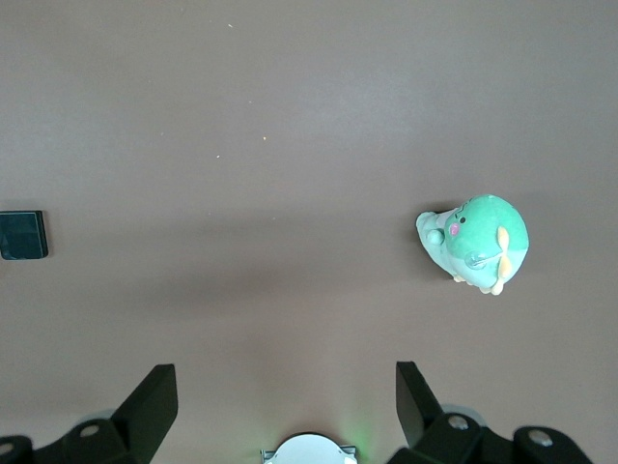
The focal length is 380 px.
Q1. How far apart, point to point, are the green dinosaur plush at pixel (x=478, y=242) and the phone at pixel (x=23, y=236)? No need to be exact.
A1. About 72 cm apart.

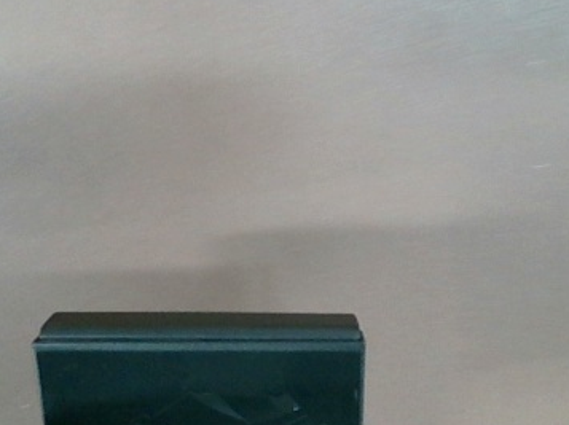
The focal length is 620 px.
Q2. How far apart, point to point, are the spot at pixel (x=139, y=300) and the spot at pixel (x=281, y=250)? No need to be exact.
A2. About 5 cm apart.

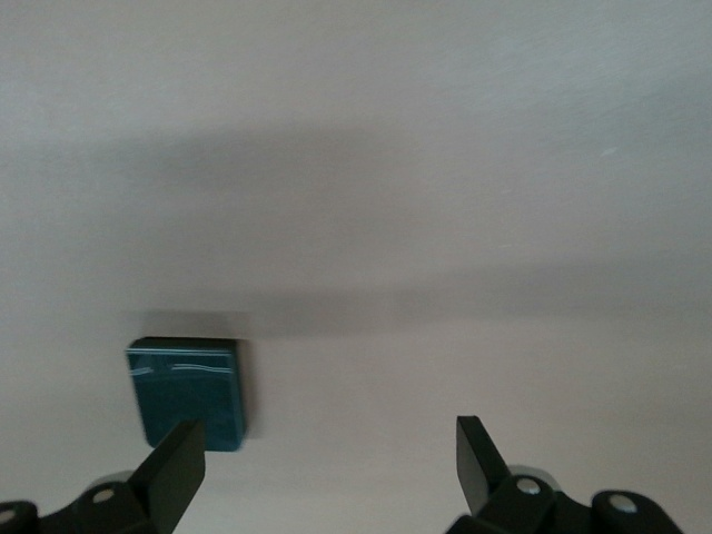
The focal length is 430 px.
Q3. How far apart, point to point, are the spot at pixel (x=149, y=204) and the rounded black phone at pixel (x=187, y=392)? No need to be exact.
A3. About 12 cm apart.

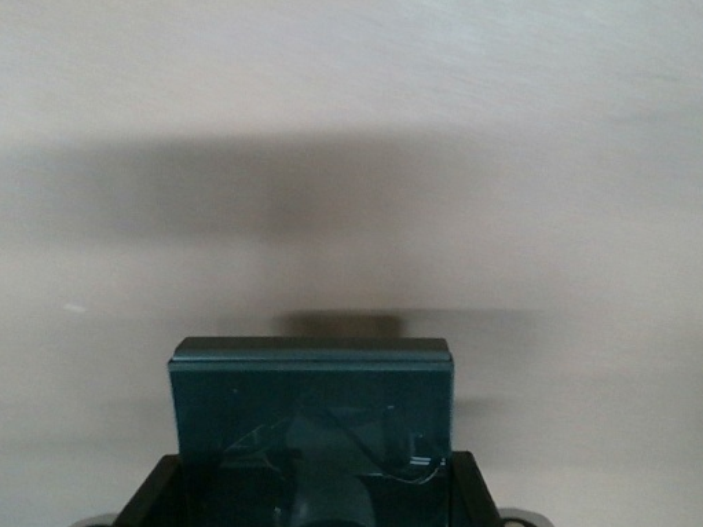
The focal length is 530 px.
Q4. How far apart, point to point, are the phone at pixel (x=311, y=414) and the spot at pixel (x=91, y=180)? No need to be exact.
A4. About 10 cm apart.

